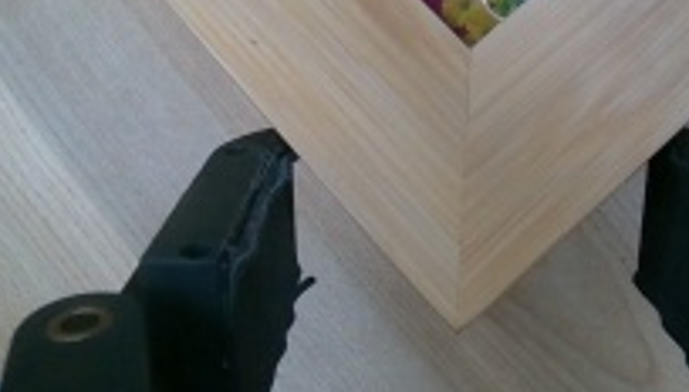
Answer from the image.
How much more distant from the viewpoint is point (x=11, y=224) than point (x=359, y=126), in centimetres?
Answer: 9.8 cm
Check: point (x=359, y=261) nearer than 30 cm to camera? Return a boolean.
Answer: True
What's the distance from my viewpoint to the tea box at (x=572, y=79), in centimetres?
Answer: 8.8 cm
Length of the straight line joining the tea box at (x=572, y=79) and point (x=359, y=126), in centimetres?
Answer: 2.7 cm
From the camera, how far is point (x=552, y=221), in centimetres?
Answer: 8.6 cm
